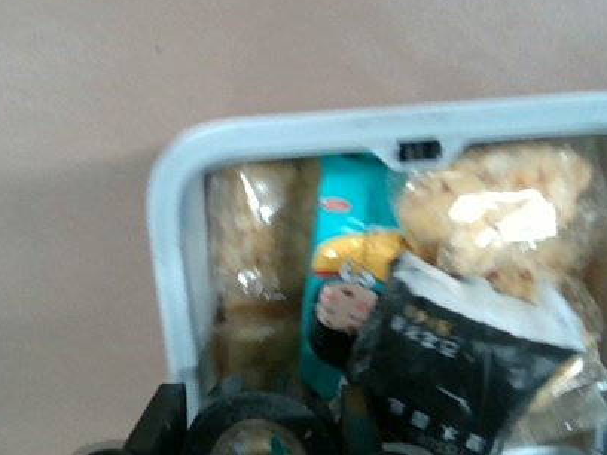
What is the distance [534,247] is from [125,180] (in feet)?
0.59

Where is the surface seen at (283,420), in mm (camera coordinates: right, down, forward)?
(-5, 47, 140)

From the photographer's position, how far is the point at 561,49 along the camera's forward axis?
26.7 centimetres

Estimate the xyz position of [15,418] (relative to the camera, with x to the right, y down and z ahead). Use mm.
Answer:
(-146, 97, 290)

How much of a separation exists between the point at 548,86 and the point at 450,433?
0.581ft

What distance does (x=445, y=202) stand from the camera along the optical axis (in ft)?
0.60

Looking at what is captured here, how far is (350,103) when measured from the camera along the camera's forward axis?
0.27 meters

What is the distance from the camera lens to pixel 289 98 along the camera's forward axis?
0.868ft

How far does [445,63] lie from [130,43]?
14.3 centimetres

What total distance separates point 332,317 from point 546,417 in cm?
9.6

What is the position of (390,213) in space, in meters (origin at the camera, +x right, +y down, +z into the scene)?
(0.029, -0.005, 0.195)

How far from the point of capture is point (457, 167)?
181mm

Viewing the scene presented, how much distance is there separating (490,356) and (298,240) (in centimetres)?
8.2

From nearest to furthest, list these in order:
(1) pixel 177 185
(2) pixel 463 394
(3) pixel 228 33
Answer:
(2) pixel 463 394 → (1) pixel 177 185 → (3) pixel 228 33

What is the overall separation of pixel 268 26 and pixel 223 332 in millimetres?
136

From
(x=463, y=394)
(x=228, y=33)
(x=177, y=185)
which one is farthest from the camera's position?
(x=228, y=33)

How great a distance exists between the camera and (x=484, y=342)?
0.550ft

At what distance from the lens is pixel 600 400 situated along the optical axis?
0.23 metres

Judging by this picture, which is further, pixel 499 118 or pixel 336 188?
pixel 336 188

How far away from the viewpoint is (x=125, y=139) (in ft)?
0.87

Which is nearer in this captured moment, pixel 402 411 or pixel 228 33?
pixel 402 411

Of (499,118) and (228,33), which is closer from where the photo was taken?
(499,118)

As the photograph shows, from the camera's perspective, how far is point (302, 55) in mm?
261
